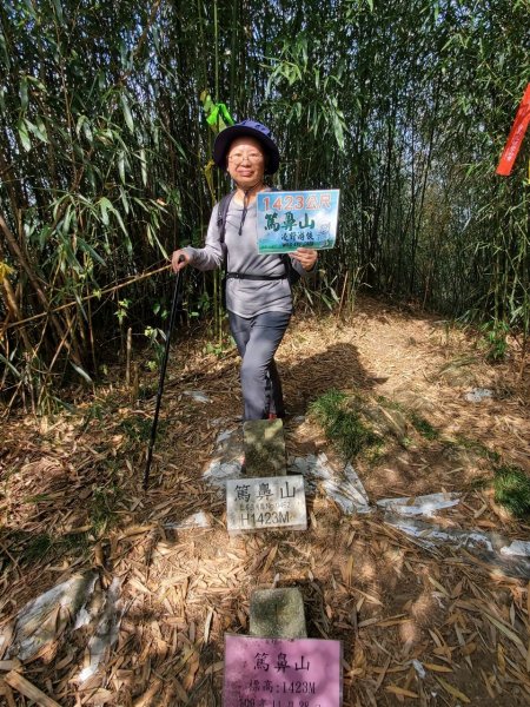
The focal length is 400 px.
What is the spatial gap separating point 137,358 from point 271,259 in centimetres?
174

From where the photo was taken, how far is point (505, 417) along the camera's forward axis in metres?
2.44

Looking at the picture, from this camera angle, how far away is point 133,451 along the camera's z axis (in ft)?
7.13

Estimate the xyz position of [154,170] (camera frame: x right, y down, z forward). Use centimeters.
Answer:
(-76, -127, 279)

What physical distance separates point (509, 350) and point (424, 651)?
8.01 ft

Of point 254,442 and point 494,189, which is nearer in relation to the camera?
point 254,442

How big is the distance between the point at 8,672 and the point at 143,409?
1399 mm

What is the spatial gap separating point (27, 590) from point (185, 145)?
9.30 ft

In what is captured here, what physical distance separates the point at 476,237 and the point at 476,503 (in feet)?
8.18

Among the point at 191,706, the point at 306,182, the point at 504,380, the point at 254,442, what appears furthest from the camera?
the point at 306,182

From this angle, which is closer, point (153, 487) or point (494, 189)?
point (153, 487)

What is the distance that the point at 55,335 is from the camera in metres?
2.56

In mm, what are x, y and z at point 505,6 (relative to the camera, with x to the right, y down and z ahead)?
(1526, -2197, 2553)

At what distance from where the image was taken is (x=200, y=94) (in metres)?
2.48

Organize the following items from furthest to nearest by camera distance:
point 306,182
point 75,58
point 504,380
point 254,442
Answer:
point 306,182
point 504,380
point 75,58
point 254,442

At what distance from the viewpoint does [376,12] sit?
116 inches

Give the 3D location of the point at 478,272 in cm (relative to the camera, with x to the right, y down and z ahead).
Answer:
(192, -72, 362)

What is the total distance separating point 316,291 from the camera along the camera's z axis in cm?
388

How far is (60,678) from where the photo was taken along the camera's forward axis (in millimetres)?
1291

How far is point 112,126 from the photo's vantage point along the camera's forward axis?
2307 millimetres

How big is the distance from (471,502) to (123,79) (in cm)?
268

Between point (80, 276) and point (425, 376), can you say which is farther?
point (425, 376)

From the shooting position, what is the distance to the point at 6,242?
7.39ft
